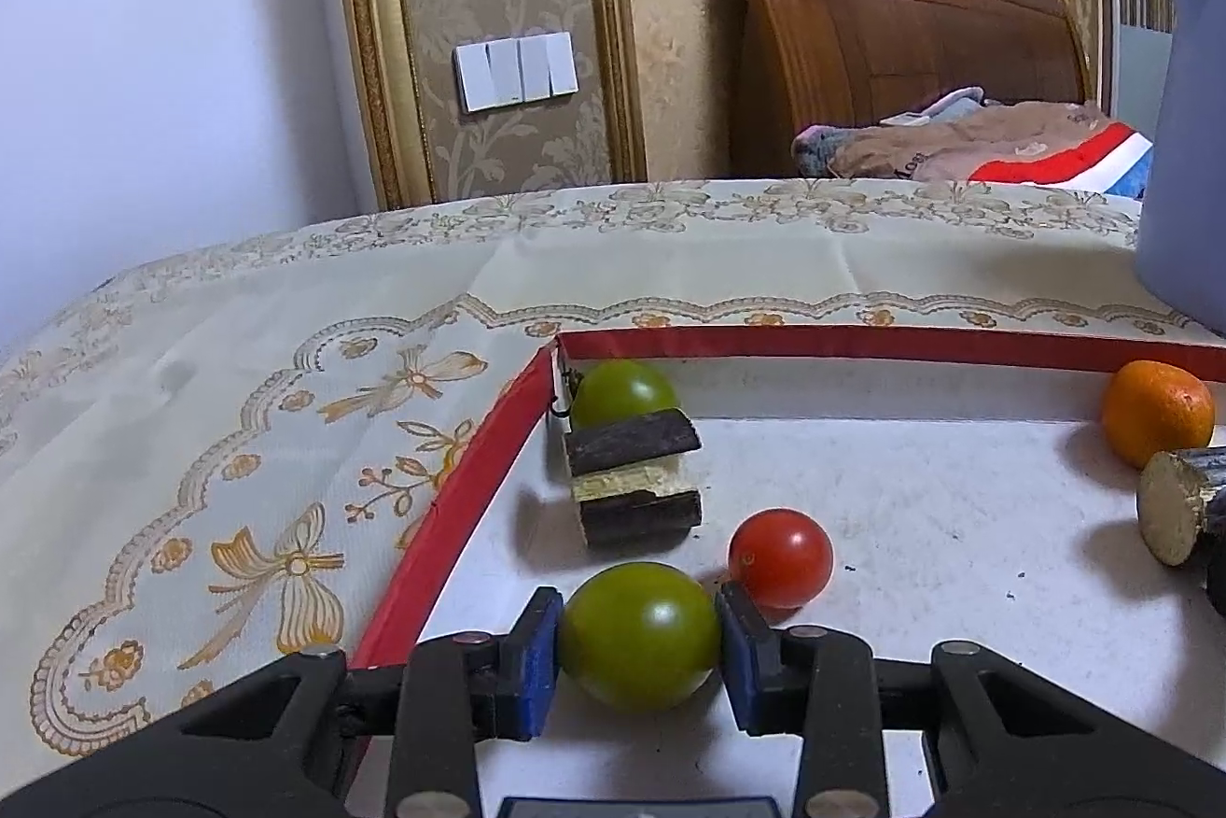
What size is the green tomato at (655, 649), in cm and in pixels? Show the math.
Physical span ≈ 3.1 cm
Opposite edges: (582, 585), (698, 686)
Span in pixels = √((698 − 582)² + (686 − 585)²) = 154 px
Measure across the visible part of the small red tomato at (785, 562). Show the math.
Physical span ≈ 2.6 cm
Opposite edges: (746, 519), (815, 595)
Span in pixels = √((815 − 746)² + (595 − 519)²) = 103 px
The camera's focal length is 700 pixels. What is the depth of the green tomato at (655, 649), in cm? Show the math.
Distance = focal length × physical span ÷ span in pixels = 700 × 3.1 ÷ 154 = 14.1 cm
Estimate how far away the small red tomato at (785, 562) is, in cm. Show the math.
Distance = focal length × physical span ÷ span in pixels = 700 × 2.6 ÷ 103 = 17.7 cm
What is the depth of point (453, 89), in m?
0.791
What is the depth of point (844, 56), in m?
1.116
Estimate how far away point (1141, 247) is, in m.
0.347
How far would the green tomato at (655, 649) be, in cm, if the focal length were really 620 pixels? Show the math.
Distance = focal length × physical span ÷ span in pixels = 620 × 3.1 ÷ 154 = 12.5 cm
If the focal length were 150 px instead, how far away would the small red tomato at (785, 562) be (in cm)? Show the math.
Distance = focal length × physical span ÷ span in pixels = 150 × 2.6 ÷ 103 = 3.8 cm
